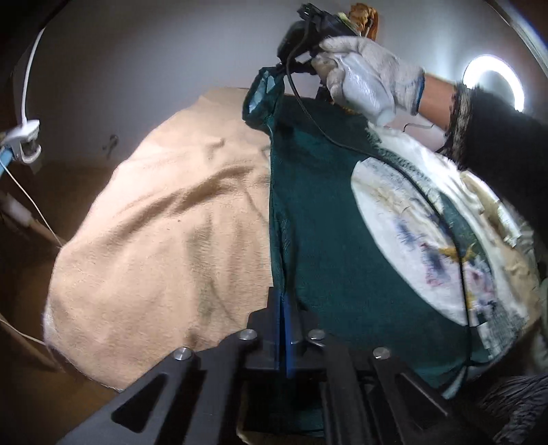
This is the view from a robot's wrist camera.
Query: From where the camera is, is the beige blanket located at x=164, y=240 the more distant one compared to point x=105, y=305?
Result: yes
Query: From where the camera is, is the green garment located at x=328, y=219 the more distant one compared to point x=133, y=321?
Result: yes
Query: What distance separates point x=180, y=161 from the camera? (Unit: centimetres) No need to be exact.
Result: 18 centimetres
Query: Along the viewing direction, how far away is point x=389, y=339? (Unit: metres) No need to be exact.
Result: 0.12 metres
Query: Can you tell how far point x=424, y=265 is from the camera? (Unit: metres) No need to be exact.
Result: 0.16 metres
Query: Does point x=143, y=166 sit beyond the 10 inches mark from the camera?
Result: no
